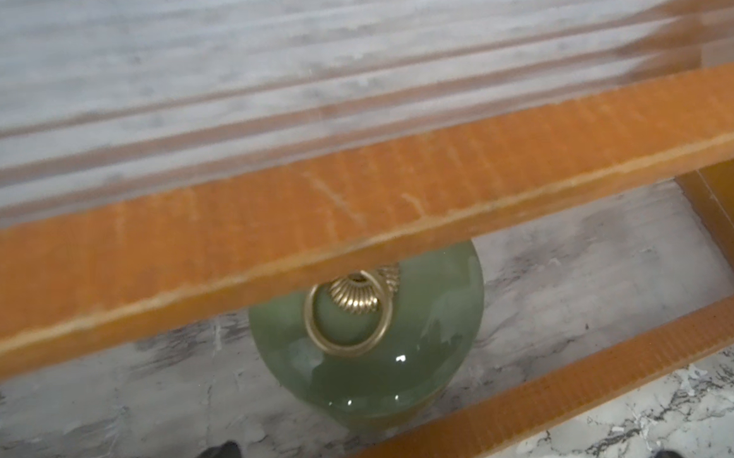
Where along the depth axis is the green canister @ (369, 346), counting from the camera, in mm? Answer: 120 mm
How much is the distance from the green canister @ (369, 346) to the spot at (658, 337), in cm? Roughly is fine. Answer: 16 cm
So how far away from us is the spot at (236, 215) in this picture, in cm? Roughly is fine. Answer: 7 cm
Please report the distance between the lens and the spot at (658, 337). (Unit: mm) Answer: 192 mm
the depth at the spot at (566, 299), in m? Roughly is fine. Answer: 0.22 m
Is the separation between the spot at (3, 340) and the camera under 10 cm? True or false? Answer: True
